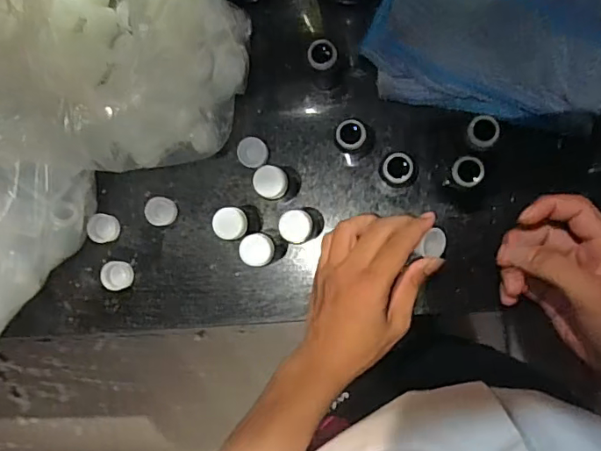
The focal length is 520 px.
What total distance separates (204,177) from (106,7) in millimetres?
180

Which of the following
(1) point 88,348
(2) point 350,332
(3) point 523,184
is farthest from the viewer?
(1) point 88,348

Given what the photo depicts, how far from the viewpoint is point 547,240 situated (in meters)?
0.389

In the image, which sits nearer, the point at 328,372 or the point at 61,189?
the point at 328,372

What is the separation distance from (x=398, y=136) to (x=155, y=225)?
227 millimetres

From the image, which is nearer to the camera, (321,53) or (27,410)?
(321,53)

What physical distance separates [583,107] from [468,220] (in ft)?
0.406

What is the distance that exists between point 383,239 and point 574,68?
0.203 meters

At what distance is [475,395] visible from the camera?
0.334 metres

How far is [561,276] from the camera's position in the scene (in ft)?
1.154

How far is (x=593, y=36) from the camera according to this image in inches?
16.26

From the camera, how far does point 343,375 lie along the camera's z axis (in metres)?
0.398

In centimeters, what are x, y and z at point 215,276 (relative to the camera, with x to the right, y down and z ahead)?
(-7.7, 4.6, 47.3)

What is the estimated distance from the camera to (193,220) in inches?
18.63

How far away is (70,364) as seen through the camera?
4.520 feet

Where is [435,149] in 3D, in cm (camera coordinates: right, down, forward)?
(11.5, -6.4, 44.4)

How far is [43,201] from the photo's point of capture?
0.424 m

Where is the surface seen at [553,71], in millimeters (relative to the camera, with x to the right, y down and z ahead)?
(201, -122, 416)

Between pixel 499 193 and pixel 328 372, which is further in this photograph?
pixel 499 193

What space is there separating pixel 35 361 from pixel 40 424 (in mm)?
226

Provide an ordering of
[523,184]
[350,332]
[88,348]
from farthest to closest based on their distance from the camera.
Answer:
[88,348] > [523,184] > [350,332]

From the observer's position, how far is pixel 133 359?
4.366 feet

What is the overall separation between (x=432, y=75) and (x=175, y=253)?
271mm
